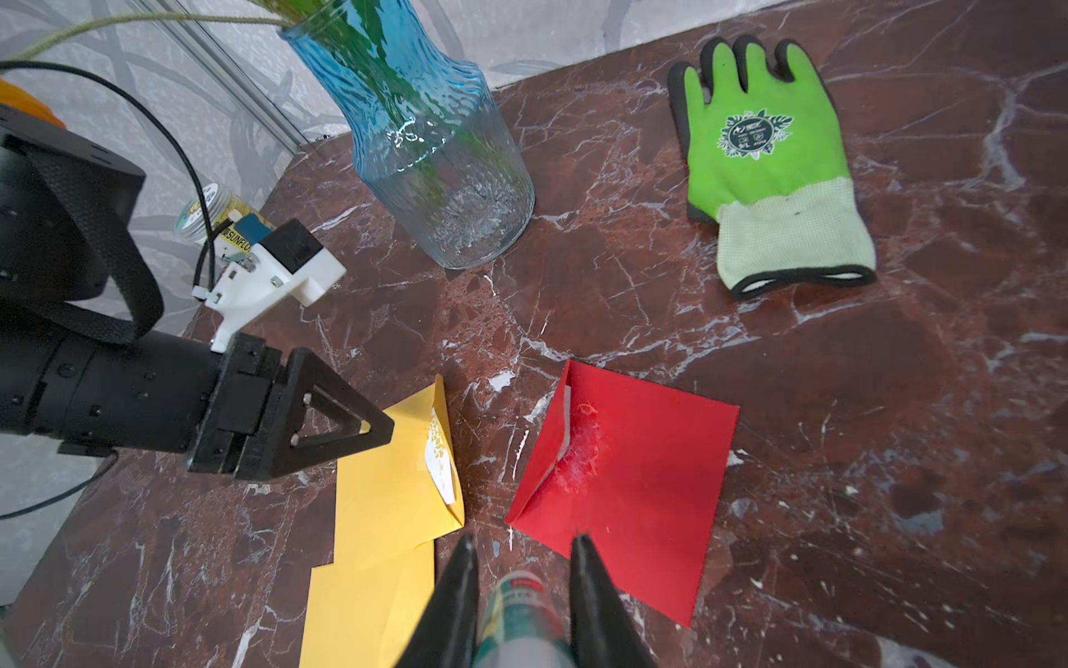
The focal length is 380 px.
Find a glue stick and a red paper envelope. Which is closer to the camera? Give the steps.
Glue stick: at (520, 638), depth ~ 6.4 cm
Red paper envelope: at (628, 457), depth ~ 22.7 cm
Comparison: 6.4 < 22.7
Closer: glue stick
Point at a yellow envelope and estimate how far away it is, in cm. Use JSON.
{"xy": [365, 604], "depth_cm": 25.5}
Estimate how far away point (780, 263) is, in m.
0.229
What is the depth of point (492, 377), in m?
0.295
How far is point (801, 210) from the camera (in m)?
0.243
